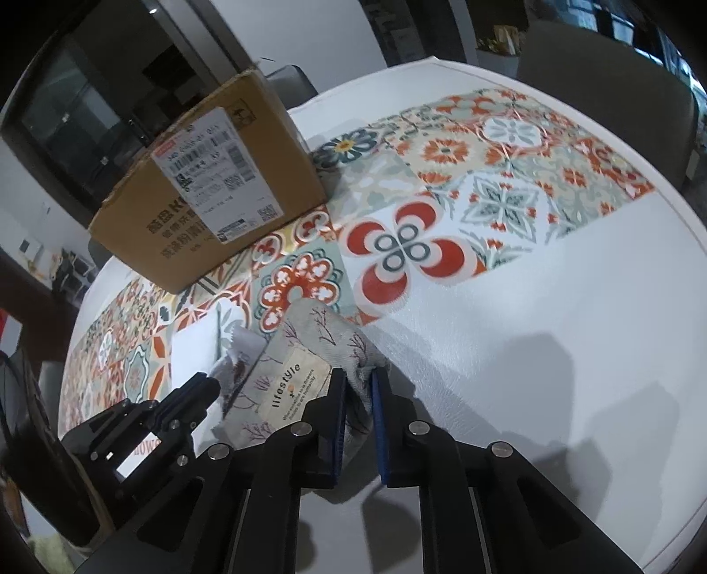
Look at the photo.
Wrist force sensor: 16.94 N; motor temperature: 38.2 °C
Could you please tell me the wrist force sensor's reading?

16.94 N

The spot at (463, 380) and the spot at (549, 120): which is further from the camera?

The spot at (549, 120).

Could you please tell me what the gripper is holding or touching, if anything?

It appears to be gripping a soft grey fabric item with a branch-like pattern and a cream label.

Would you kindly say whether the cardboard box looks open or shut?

The cardboard box looks shut.

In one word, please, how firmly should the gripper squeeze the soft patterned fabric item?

Gently

